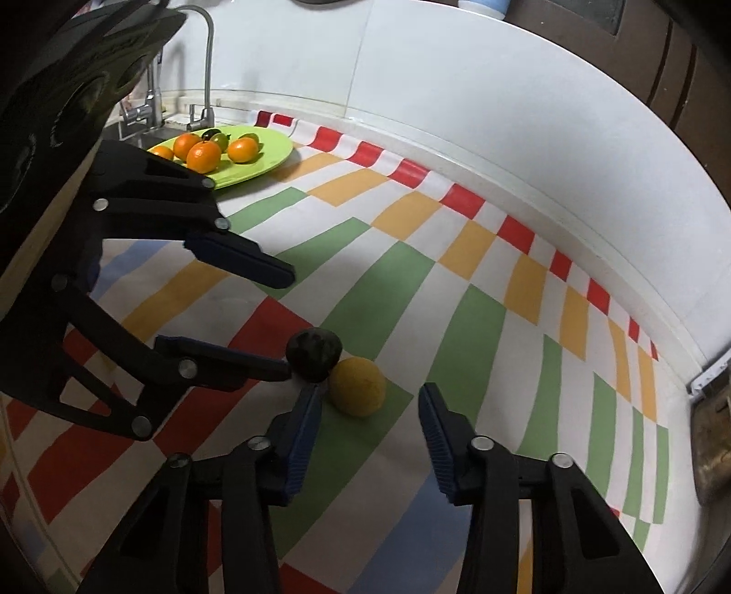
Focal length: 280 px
### I want to know how far the white backsplash is from the camera.
about 10.3 inches

### Determine the physical width of the yellow fruit.
about 1.1 inches

### Would you say the yellow fruit or the green plate is farther from the camera?
the green plate

